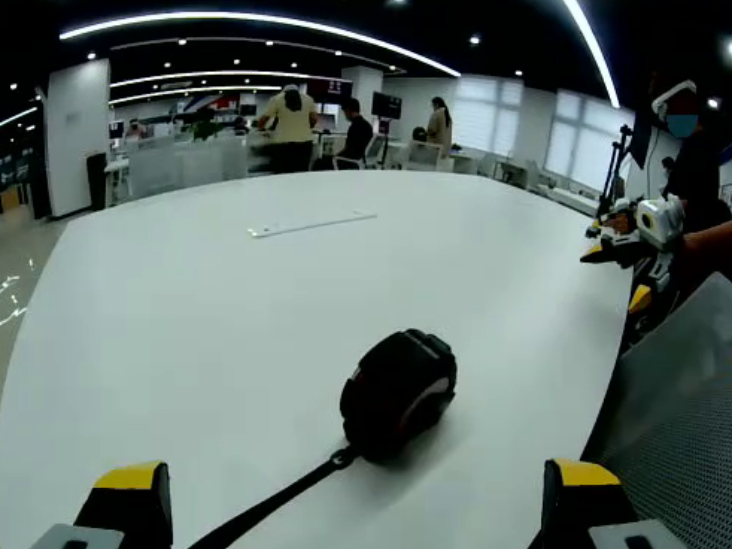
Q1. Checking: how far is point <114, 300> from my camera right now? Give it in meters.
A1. 0.352 m.

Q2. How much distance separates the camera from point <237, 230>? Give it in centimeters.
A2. 60.5 cm.

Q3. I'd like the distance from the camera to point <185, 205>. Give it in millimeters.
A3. 785 mm.

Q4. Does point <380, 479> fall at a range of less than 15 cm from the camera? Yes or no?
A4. No.

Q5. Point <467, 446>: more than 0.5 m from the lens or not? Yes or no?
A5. No.

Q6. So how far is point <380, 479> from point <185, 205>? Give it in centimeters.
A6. 86.6 cm.

